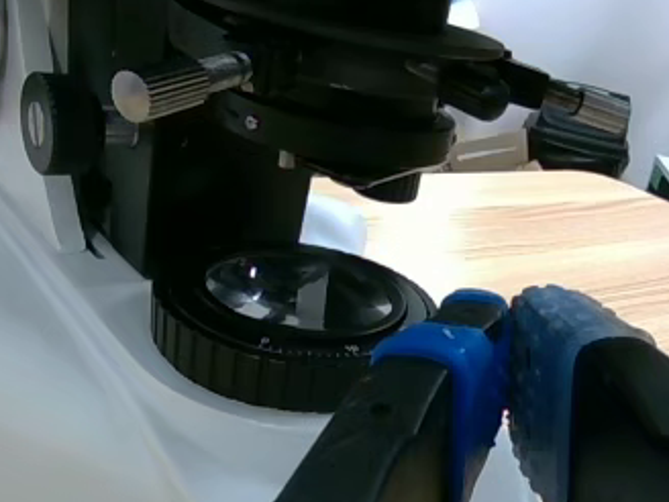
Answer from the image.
The surface at (596, 33) sits 239.3 cm from the camera.
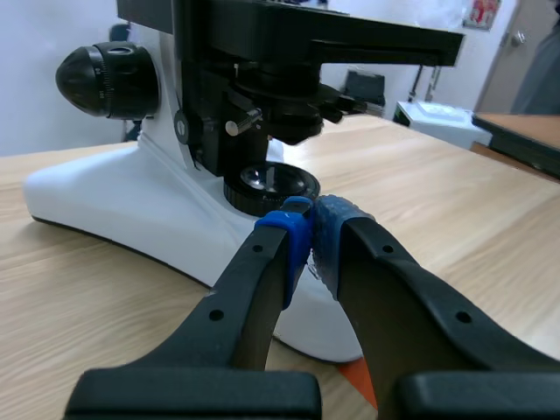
The surface at (334, 114) sits 18.7 cm from the camera.
